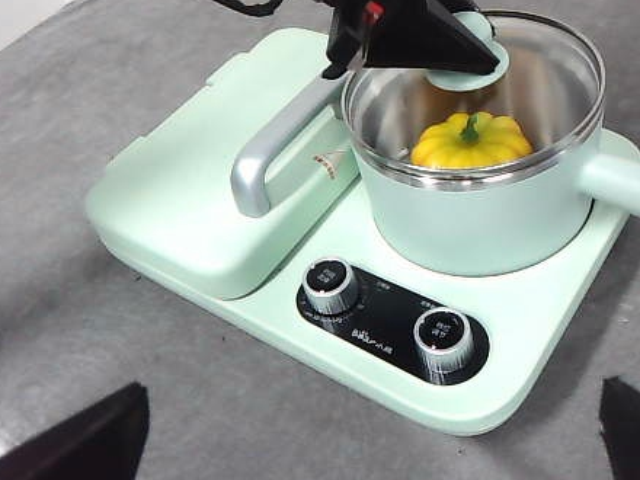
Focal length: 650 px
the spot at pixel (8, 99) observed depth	82.1 cm
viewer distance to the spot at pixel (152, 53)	81.8 cm
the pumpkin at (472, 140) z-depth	41.7 cm
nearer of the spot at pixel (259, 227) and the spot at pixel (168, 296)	The spot at pixel (259, 227)
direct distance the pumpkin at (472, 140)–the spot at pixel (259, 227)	15.2 cm
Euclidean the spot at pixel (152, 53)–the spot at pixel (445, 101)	49.3 cm
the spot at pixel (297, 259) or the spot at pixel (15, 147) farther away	The spot at pixel (15, 147)
